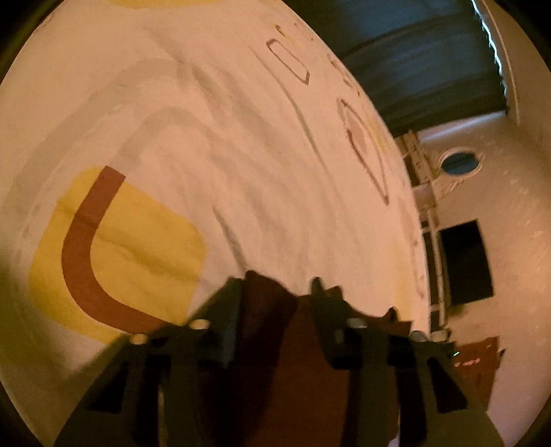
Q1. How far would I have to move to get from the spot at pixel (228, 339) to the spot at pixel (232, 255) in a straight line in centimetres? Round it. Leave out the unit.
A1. 5

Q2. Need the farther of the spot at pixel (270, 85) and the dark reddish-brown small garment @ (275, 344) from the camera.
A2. spot at pixel (270, 85)

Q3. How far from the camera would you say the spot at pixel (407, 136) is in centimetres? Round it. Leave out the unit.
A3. 227

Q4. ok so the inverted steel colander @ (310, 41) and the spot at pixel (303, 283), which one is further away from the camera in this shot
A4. not visible

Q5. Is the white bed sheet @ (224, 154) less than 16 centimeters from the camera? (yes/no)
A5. yes

